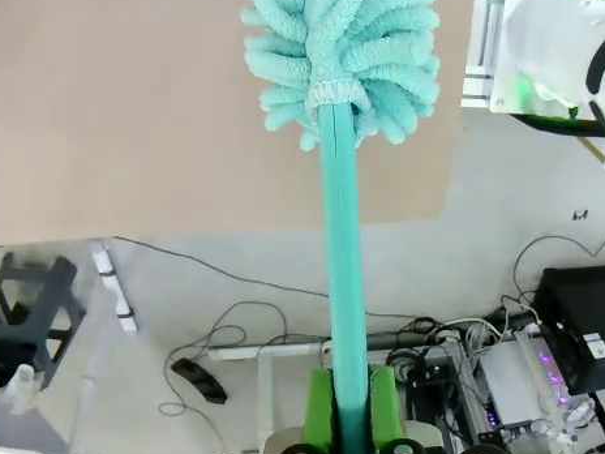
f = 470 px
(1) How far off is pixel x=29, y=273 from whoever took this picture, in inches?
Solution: 63.5 inches.
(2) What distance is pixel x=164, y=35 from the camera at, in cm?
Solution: 39.5 centimeters.
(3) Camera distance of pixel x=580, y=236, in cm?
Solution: 166.0 centimeters.
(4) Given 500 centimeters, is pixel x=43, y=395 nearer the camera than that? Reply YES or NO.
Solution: YES.
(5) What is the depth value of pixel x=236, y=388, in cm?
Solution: 215.6 centimeters.
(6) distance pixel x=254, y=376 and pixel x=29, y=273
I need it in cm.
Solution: 110.0 centimeters.
